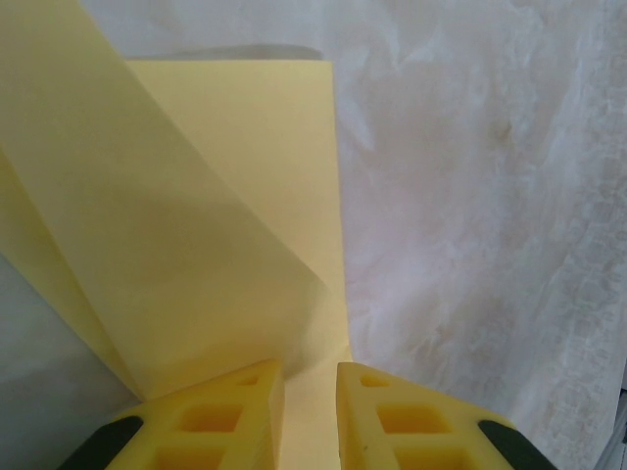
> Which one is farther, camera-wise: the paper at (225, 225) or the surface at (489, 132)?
The surface at (489, 132)
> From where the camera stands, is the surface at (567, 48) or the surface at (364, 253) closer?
The surface at (364, 253)
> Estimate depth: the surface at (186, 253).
0.074m
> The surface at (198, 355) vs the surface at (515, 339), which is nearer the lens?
The surface at (198, 355)
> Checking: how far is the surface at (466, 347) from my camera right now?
0.162m
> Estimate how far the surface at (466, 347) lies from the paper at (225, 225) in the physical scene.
0.128m
